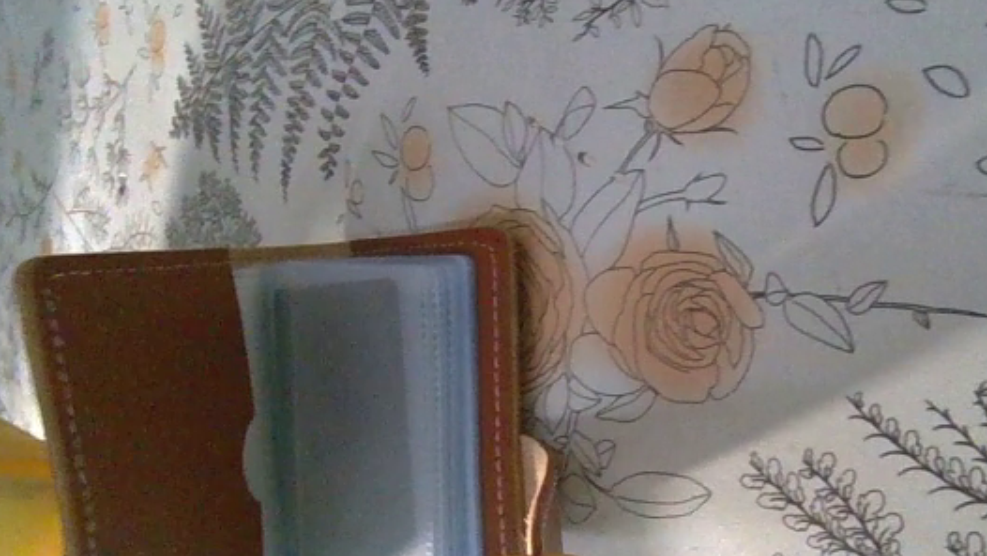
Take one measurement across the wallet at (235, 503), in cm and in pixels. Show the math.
Physical size ≈ 8.2 cm
Opposite edges: (60, 515), (524, 485)
Size in pixels = √((524 − 60)² + (515 − 485)²) = 465 px
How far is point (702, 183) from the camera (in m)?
0.120
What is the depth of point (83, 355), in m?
0.126
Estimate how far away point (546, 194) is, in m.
0.142
